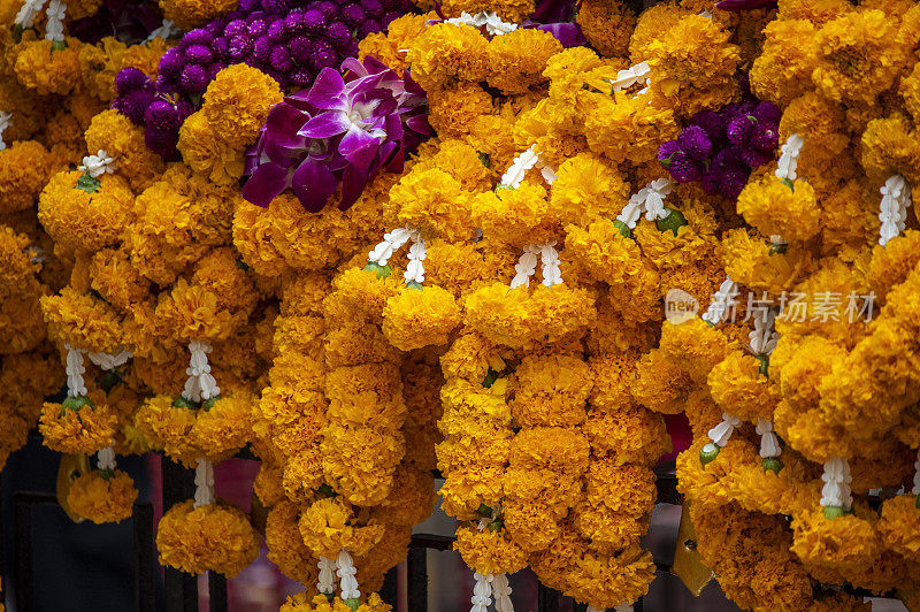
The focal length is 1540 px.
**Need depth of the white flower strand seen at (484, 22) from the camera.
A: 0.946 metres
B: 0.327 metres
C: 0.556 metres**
A

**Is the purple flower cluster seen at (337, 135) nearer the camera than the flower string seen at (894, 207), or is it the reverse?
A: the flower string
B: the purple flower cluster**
A

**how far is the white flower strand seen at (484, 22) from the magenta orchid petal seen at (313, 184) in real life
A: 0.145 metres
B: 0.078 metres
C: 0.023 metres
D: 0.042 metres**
A

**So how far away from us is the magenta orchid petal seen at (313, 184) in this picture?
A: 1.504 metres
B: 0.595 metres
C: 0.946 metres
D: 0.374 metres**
C

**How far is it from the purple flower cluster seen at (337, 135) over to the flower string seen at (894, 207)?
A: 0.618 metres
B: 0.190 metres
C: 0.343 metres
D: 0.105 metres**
C

